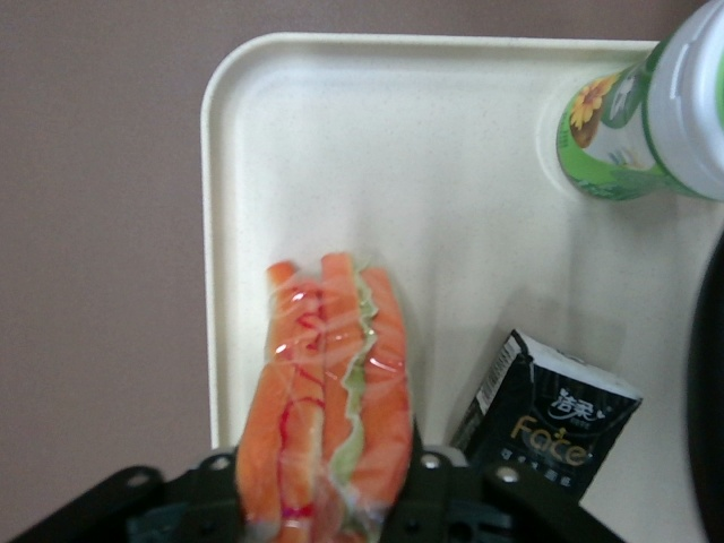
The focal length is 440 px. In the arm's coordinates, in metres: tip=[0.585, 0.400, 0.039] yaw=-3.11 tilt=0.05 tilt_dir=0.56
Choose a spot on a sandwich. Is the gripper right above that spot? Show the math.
Sandwich: at (327, 384)
Spot straight below the gripper: (339, 421)
Gap right in the image ≈ 0.000 m
Gap up in the image ≈ 0.024 m
Image right, in the arm's axes = (cos(yaw), sin(yaw)) = (cos(-3.11), sin(-3.11)) = (-1.000, -0.032)
Image up, in the arm's axes = (-sin(yaw), cos(yaw)) = (0.032, -1.000)
Move = gap right × image right + gap up × image up = 0.000 × (-1.000, -0.032) + 0.024 × (0.032, -1.000) = (0.001, -0.024) m
Goal = tip + move = (0.585, 0.400) + (0.001, -0.024) = (0.586, 0.376) m
Distance to move = √(0.001² + (-0.024)²) = 0.024 m
Lined up (within 0.02 m)? 0.024 ≥ 0.02, so no
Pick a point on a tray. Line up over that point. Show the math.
Tray: at (338, 135)
Spot straight below the gripper: (339, 421)
Gap right in the image ≈ -0.002 m
Gap up in the image ≈ 0.105 m
Image right, in the arm's axes = (cos(yaw), sin(yaw)) = (cos(-3.11), sin(-3.11)) = (-1.000, -0.032)
Image up, in the arm's axes = (-sin(yaw), cos(yaw)) = (0.032, -1.000)
Move = gap right × image right + gap up × image up = -0.002 × (-1.000, -0.032) + 0.105 × (0.032, -1.000) = (0.005, -0.105) m
Goal = tip + move = (0.585, 0.400) + (0.005, -0.105) = (0.590, 0.295) m
Distance to move = √(0.005² + (-0.105)²) = 0.105 m
Lined up before moving (within 0.02 m)? 0.105 ≥ 0.02, so no
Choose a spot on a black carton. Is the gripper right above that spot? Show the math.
Black carton: at (553, 421)
Spot straight below the gripper: (339, 421)
Gap right in the image ≈ 0.081 m
Gap up in the image ≈ -0.009 m
Image right, in the arm's axes = (cos(yaw), sin(yaw)) = (cos(-3.11), sin(-3.11)) = (-1.000, -0.032)
Image up, in the arm's axes = (-sin(yaw), cos(yaw)) = (0.032, -1.000)
Move = gap right × image right + gap up × image up = 0.081 × (-1.000, -0.032) + (-0.009) × (0.032, -1.000) = (-0.081, 0.006) m
Goal = tip + move = (0.585, 0.400) + (-0.081, 0.006) = (0.504, 0.406) m
Distance to move = √((-0.081)² + 0.006²) = 0.081 m
Lined up (within 0.02 m)? 0.081 ≥ 0.02, so no
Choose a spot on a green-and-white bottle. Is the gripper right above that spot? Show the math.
Green-and-white bottle: at (656, 119)
Spot straight below the gripper: (339, 421)
Gap right in the image ≈ 0.089 m
Gap up in the image ≈ 0.096 m
Image right, in the arm's axes = (cos(yaw), sin(yaw)) = (cos(-3.11), sin(-3.11)) = (-1.000, -0.032)
Image up, in the arm's axes = (-sin(yaw), cos(yaw)) = (0.032, -1.000)
Move = gap right × image right + gap up × image up = 0.089 × (-1.000, -0.032) + 0.096 × (0.032, -1.000) = (-0.086, -0.099) m
Goal = tip + move = (0.585, 0.400) + (-0.086, -0.099) = (0.499, 0.301) m
Distance to move = √((-0.086)² + (-0.099)²) = 0.131 m
Lined up (within 0.02 m)? 0.131 ≥ 0.02, so no
